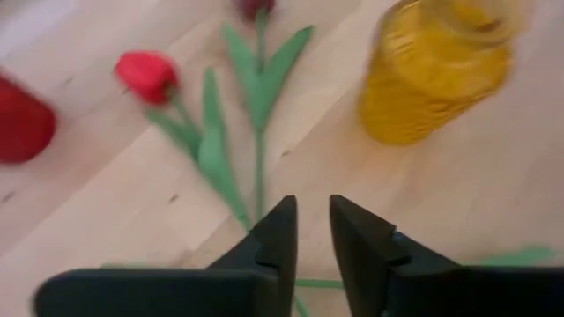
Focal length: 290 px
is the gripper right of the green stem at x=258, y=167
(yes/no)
yes

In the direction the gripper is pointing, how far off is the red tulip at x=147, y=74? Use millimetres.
123 mm

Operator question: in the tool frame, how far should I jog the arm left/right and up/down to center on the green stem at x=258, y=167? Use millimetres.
30 mm left and 22 mm down

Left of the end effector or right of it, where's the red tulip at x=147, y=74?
left

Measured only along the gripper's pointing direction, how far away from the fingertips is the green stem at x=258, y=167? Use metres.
0.101 m

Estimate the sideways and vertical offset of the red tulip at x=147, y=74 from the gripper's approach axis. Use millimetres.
112 mm left and 44 mm up

